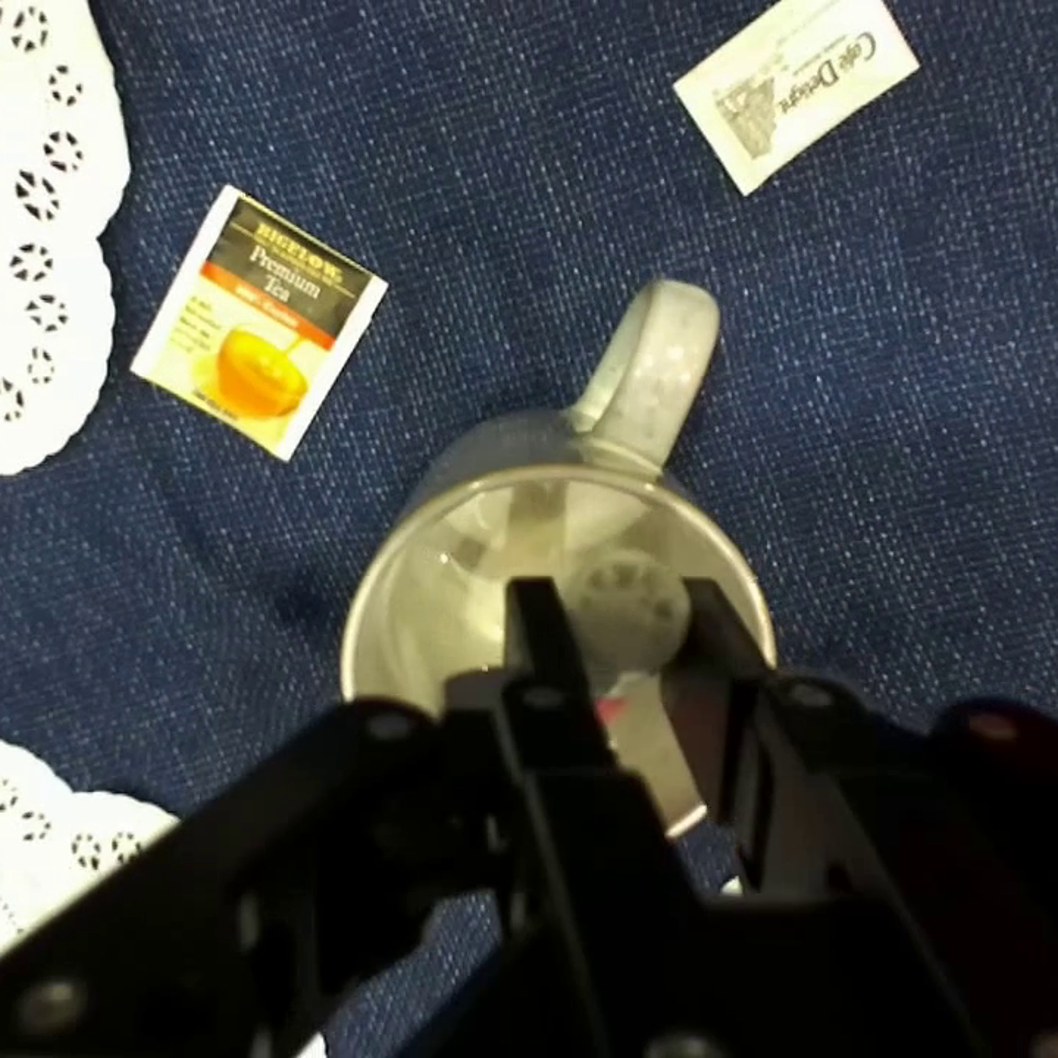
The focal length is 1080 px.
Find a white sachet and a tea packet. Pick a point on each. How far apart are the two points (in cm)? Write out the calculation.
White sachet: pixel (794, 88), depth ≈ 30.3 cm
Tea packet: pixel (260, 325), depth ≈ 32.8 cm
Gap across the image ≈ 16.5 cm
Depth gap = 32.8 - 30.3 = 2.5 cm
Distance = √(gap across the image² + depth gap²) = √(16.5² + 2.5²) = 16.7 cm
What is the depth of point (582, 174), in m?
0.313
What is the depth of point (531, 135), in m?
0.311
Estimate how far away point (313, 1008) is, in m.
0.109
